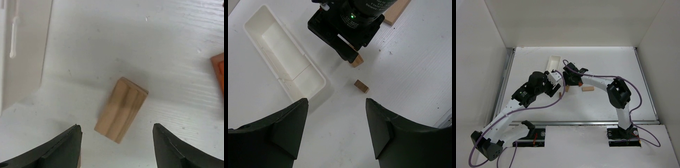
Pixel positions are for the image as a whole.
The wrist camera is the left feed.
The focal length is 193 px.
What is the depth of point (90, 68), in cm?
18.6
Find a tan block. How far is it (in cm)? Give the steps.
Pixel: (121, 109)
Edge pixels: (106, 102), (134, 118)
Apparent size = sqrt((134 - 106)^2 + (118 - 102)^2) = 32 px
Physical size ≈ 3.0 cm
Distance = focal length * physical size / apparent size = 193 * 3.0 / 32 = 18.1 cm
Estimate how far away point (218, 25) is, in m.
0.15
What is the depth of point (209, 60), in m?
0.16
